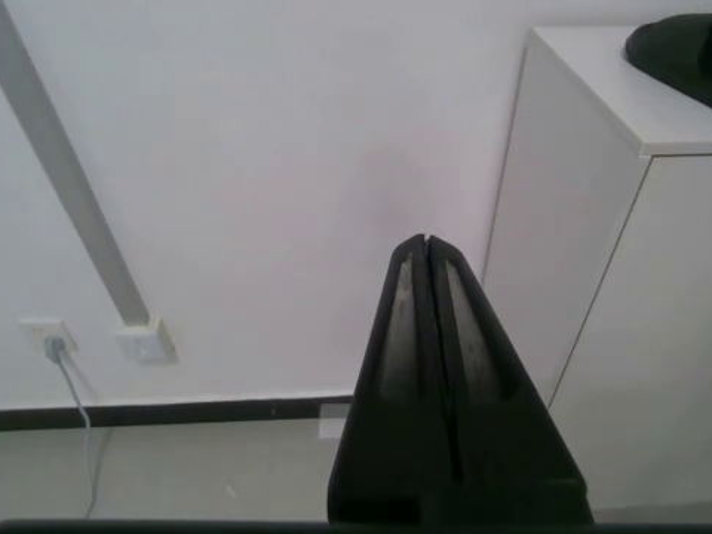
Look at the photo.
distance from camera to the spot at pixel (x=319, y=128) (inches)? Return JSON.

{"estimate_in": 25.6}

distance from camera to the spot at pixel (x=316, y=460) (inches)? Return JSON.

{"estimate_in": 39.4}

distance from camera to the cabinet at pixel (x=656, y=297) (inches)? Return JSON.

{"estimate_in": 16.8}

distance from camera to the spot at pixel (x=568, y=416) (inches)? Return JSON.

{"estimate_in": 22.2}

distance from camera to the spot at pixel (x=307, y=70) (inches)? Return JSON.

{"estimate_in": 23.7}

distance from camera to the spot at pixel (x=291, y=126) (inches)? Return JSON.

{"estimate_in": 25.5}

